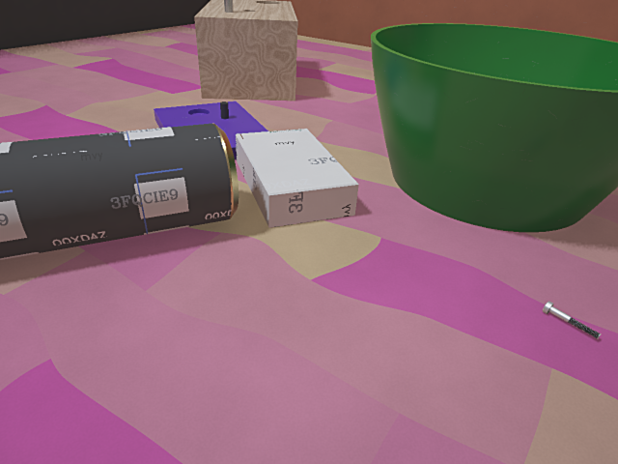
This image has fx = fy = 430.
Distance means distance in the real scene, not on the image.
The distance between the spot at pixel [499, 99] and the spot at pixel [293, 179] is 4.4 inches.
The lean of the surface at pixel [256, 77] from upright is 0 deg.
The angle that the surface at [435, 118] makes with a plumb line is 16 deg.
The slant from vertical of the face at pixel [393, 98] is 15 deg.
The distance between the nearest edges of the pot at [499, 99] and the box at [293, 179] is 1.4 inches.
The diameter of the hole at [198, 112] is 0.7 inches.
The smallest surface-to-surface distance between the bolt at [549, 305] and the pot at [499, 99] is 2.4 inches.
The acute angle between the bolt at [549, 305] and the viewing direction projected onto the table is 42 deg.
